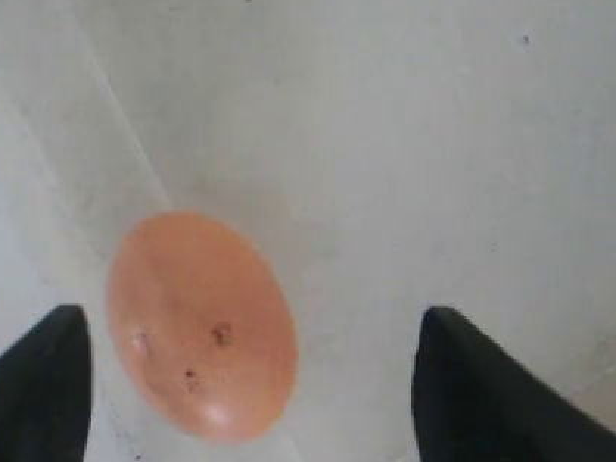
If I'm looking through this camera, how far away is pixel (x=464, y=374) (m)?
0.100 meters, roughly.
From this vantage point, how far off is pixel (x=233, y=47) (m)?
Pixel (x=233, y=47) sits about 0.202 meters away.
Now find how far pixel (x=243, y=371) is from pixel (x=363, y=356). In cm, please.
5.9 centimeters or so.
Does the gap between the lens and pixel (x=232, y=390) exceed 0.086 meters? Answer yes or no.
yes
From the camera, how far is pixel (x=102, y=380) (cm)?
It's 20.8 centimeters away.
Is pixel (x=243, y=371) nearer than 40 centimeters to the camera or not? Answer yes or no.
yes
